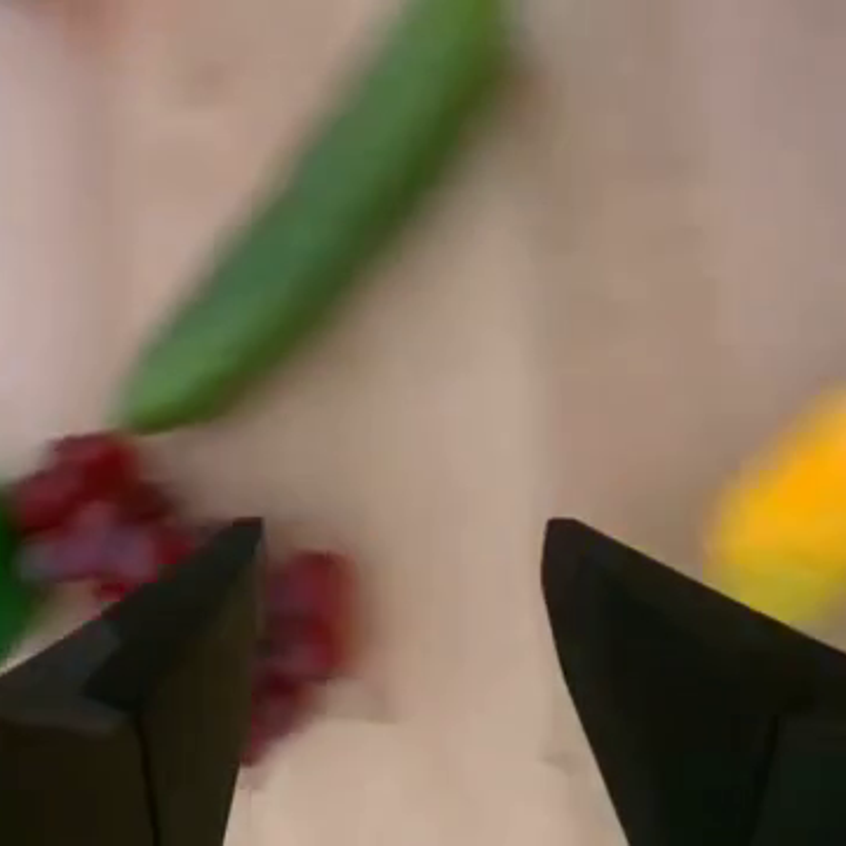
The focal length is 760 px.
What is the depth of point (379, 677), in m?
0.220
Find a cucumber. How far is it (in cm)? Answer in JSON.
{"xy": [292, 259], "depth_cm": 20.4}
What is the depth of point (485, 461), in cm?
21.0
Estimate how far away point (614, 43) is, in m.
0.201
